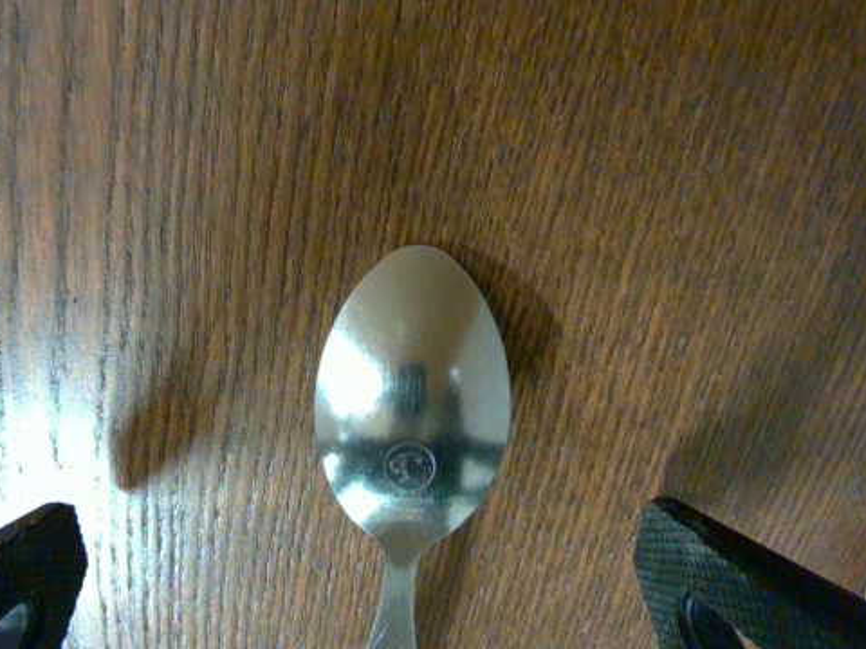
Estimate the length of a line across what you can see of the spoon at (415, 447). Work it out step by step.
Actual span ~ 2.7 cm
Opposite edges: (318, 447), (504, 447)
Span in pixels = 504 - 318 = 186 px
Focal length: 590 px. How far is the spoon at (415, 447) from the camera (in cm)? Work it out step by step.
Distance = focal length * actual span / span in pixels = 590 * 2.7 / 186 = 8.6 cm
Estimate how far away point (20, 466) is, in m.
0.103
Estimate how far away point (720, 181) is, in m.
0.080
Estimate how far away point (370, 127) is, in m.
0.079
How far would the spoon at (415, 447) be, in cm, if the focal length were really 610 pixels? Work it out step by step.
Distance = focal length * actual span / span in pixels = 610 * 2.7 / 186 = 8.9 cm
